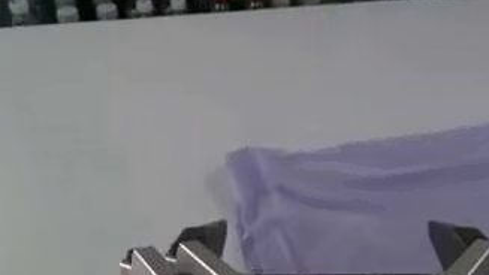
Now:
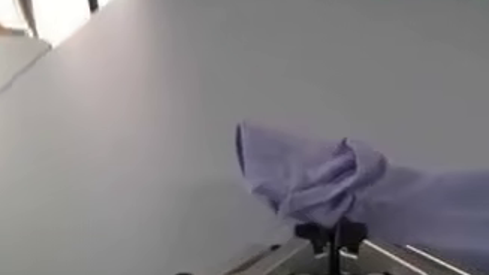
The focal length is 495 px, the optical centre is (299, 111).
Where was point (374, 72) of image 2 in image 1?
[277, 157]
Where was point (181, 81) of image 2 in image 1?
[8, 240]
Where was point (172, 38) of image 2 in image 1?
out of view
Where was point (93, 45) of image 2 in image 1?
out of view
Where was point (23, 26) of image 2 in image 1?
out of view
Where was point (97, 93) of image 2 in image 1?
out of view
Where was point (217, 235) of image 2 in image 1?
out of view
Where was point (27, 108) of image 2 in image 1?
out of view
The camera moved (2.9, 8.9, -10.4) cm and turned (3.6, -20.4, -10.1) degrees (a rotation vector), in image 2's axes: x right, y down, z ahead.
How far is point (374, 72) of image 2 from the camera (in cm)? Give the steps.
In image 1: (277, 157)
Lens distortion: small
Without the rotation = (277, 157) rotated by (-3.6, 20.4, 10.1) degrees = (447, 203)
Disparity in y = 203 - 72 = 131 px
Pixels from centre = 203 - 111 = 92 px
Depth = (focal length × move down - pixels from centre × move ahead) / disparity = (495 × 8.9 - 92 × (-10.4)) / 131 = (4405.5 - (-956.8)) / 131 = 5362.3 / 131 = 40.9 cm
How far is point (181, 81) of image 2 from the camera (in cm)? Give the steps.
In image 1: (8, 240)
Lens distortion: small
Without the rotation = (8, 240) rotated by (-3.6, 20.4, 10.1) degrees = (191, 222)
Disparity in y = 222 - 81 = 141 px
Pixels from centre = 222 - 111 = 111 px
Depth = (focal length × move down - pixels from centre × move ahead) / disparity = (495 × 8.9 - 111 × (-10.4)) / 141 = (4405.5 - (-1154.4)) / 141 = 5559.9 / 141 = 39.4 cm
